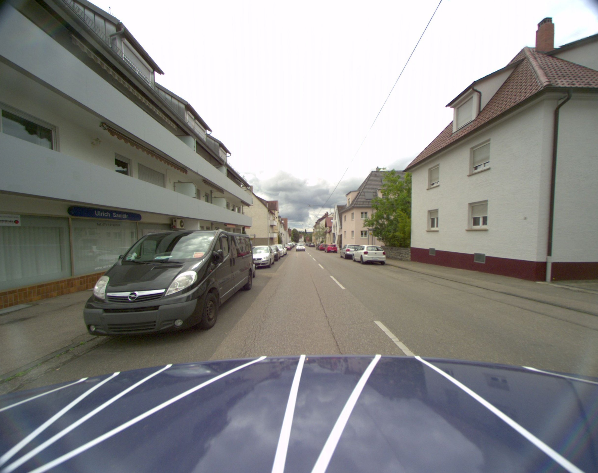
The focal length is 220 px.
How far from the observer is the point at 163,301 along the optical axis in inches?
138

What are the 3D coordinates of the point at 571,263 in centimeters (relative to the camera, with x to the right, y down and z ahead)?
(1030, 102, 819)

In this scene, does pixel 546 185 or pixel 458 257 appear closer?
pixel 546 185

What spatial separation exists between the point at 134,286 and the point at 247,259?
13.4 feet

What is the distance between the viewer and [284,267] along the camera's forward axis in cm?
1538

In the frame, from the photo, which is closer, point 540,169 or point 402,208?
point 540,169

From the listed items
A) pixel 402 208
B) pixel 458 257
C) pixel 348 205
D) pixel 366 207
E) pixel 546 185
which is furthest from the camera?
pixel 348 205

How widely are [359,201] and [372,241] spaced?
6427mm

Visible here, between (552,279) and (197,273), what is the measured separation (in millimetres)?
12275

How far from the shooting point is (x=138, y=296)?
348cm

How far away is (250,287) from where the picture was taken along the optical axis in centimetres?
776

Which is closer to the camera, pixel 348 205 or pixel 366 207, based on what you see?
pixel 366 207

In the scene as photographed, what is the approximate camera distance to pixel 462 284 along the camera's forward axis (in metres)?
8.86

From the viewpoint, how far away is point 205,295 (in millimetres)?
4031

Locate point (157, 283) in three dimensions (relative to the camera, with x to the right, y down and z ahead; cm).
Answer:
(-231, 76, 365)

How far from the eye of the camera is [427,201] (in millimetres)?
15429

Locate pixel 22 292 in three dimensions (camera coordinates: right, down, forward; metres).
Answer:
(-7.36, 1.48, 6.04)

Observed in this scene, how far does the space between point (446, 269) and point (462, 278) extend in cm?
336

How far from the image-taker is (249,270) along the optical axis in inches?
299

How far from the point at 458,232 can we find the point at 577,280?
4.90 meters

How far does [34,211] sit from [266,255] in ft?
32.8

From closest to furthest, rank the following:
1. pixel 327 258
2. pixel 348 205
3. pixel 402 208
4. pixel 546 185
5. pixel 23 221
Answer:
pixel 23 221 < pixel 546 185 < pixel 402 208 < pixel 327 258 < pixel 348 205

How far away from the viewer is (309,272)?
484 inches
